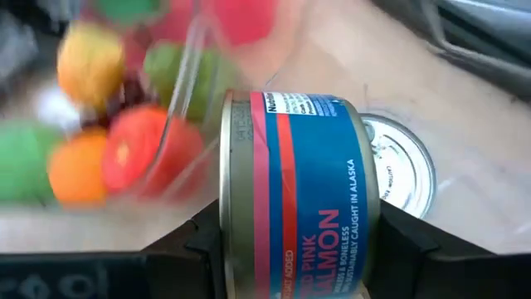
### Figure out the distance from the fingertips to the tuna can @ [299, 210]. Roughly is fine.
38 mm

